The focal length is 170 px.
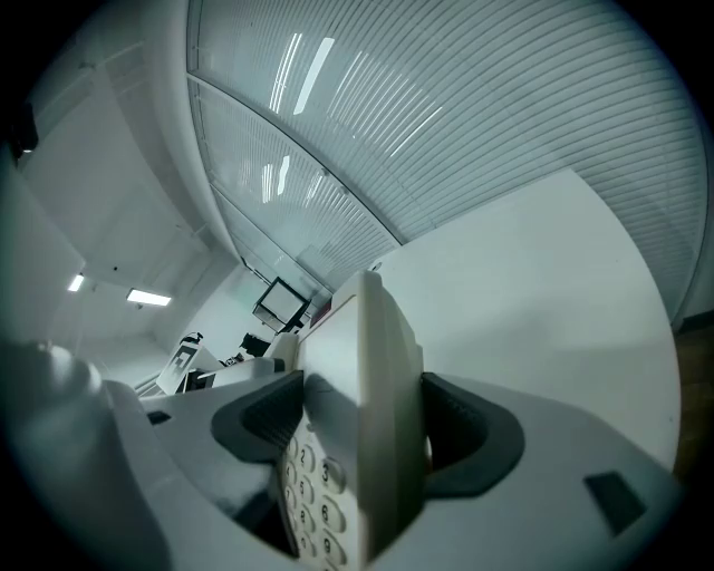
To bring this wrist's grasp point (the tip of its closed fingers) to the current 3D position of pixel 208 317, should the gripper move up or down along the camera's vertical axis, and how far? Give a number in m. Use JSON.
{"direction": "down", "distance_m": 0.725}

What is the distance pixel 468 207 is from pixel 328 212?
0.595 metres

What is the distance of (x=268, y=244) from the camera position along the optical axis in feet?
5.300

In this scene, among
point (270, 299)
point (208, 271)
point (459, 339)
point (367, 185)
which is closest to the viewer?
point (459, 339)

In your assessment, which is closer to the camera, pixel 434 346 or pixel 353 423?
pixel 353 423

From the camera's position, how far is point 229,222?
1.883 m

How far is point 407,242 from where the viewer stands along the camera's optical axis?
65.8cm

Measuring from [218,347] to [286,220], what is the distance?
432.4 centimetres

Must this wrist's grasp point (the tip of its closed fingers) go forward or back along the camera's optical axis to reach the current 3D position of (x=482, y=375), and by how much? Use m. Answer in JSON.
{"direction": "forward", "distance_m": 0.044}

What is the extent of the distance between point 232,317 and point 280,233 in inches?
146.27

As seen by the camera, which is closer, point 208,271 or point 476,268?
point 476,268

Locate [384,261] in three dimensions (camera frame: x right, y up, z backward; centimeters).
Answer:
(10.5, 10.4, -68.4)

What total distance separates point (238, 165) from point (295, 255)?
833 millimetres

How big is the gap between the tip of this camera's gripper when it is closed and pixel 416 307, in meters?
0.260

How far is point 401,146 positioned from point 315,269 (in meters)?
1.176

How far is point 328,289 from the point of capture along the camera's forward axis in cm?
164.0

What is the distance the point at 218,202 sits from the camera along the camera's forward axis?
156.5 cm

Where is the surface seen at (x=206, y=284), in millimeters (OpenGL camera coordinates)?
(-3944, 49, -3518)

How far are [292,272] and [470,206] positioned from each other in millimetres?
1836

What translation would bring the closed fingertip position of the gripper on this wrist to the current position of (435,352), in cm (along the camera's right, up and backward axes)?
(11.8, -4.3, -11.7)

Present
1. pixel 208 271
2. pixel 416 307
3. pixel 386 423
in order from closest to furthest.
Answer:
pixel 386 423
pixel 416 307
pixel 208 271

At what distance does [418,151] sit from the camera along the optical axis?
14.72 inches

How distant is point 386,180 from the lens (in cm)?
50.1

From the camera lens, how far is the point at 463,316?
0.228 m

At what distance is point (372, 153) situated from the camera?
448 millimetres

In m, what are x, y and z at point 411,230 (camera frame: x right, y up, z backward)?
(0.200, 0.216, -0.610)

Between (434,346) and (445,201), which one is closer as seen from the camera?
(434,346)
